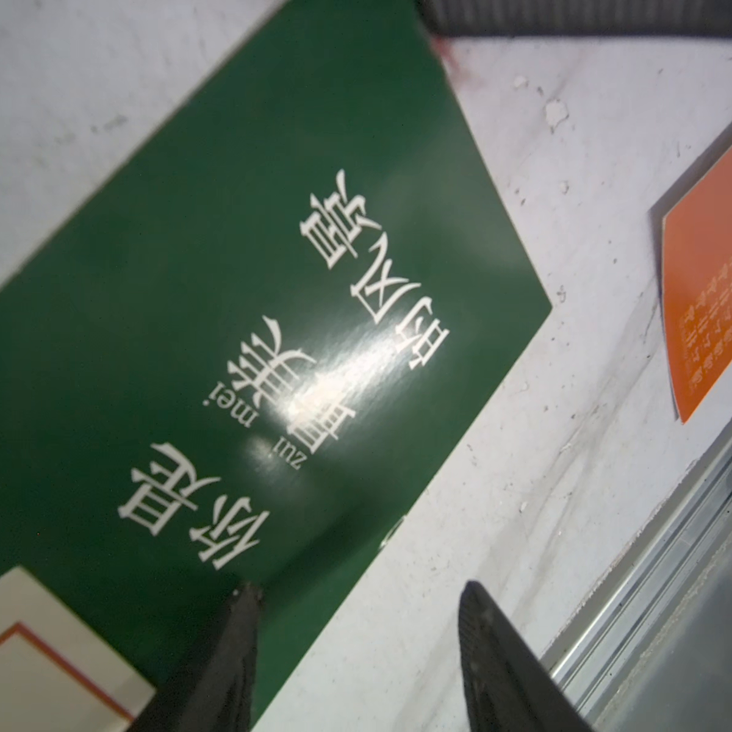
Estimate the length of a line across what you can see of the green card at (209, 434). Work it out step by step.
True size ≈ 9.9 cm
Edges: (32, 259), (356, 580)
Apparent size = √((356 − 32)² + (580 − 259)²) = 456 px
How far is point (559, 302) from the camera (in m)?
0.129
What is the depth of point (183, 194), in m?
0.071
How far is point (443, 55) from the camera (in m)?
0.089
